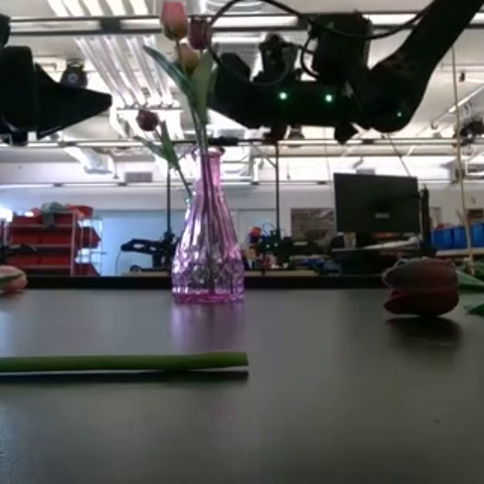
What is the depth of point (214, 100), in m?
0.584
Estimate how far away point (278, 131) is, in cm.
70.1
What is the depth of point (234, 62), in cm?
57.3
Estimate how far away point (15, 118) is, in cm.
36.8
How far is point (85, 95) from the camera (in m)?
0.454
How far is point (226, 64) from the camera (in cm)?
57.6
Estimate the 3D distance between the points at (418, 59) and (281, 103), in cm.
16.0
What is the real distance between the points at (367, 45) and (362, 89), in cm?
8.2
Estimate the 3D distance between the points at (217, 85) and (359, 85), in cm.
16.0
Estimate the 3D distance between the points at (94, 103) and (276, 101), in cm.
24.6
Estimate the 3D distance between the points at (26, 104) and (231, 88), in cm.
26.7
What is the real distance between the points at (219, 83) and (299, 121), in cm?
11.2
